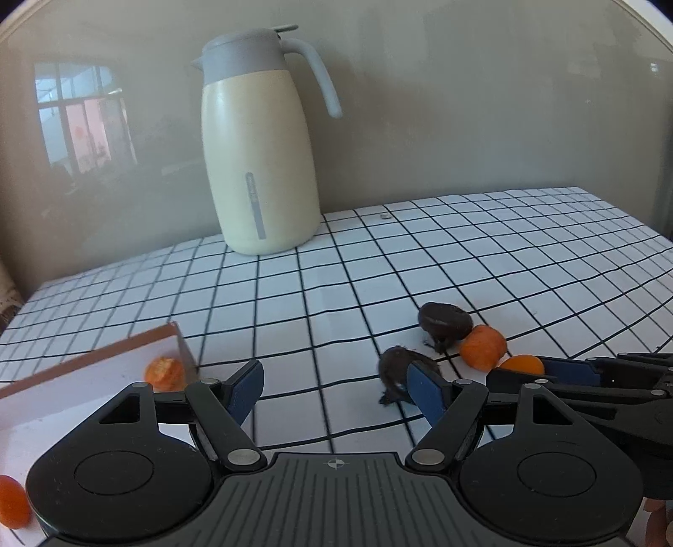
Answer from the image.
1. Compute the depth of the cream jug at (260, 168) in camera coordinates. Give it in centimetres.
Looks like 31.4 centimetres.
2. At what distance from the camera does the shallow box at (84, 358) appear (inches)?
The camera is 7.1 inches from the shallow box at (84, 358).
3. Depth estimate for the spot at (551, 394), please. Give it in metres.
The depth is 0.080 metres.
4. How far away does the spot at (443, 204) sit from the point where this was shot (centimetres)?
The depth is 45.5 centimetres.
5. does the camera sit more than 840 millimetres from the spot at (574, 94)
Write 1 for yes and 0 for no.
0
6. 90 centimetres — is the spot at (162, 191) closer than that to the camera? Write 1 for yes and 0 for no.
1
